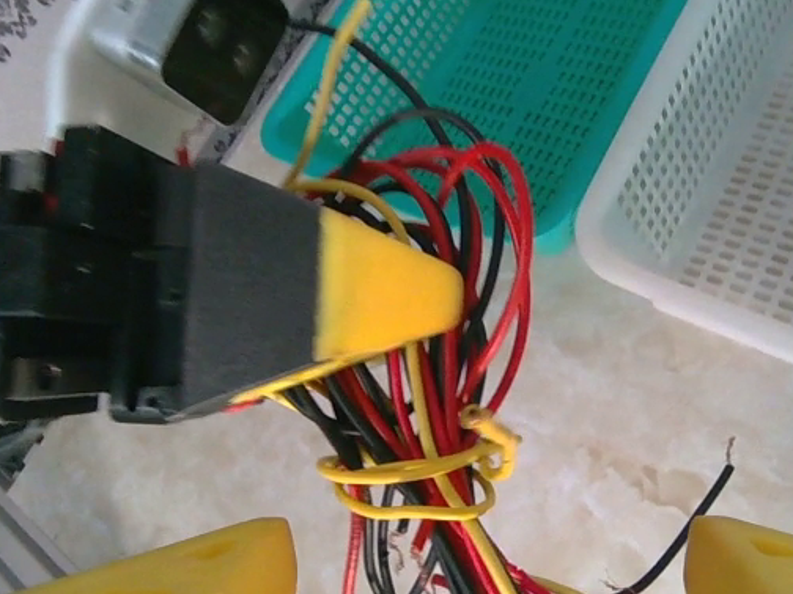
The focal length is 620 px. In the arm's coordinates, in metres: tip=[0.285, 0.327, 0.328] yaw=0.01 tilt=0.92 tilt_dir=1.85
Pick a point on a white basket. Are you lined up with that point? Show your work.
White basket: at (789, 194)
Where the gripper would land if lowered straight down: (666, 580)
Error right in the picture ≈ 0.110 m
Error up in the picture ≈ 0.239 m
Picture right, in the arm's axes = (cos(yaw), sin(yaw)) = (cos(0.01), sin(0.01)) = (1.000, 0.010)
Picture up, in the arm's axes = (-sin(yaw), cos(yaw)) = (-0.010, 1.000)
Move = error right × picture right + error up × picture up = 0.110 × (1.000, 0.010) + 0.239 × (-0.010, 1.000) = (0.108, 0.240) m
Target = tip + move = (0.285, 0.327) + (0.108, 0.240) = (0.393, 0.567) m
Distance to move = √(0.108² + 0.240²) = 0.263 m
Lined up (within 0.02 m)? 0.263 ≥ 0.02, so no
